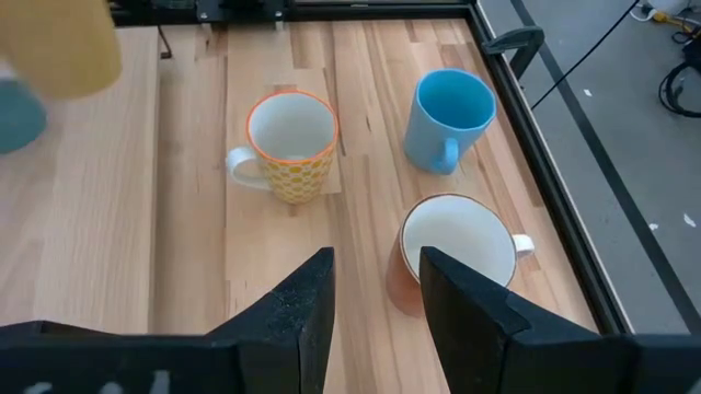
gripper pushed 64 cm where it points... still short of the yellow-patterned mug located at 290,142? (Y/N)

N.

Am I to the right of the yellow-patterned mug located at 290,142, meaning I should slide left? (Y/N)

Y.

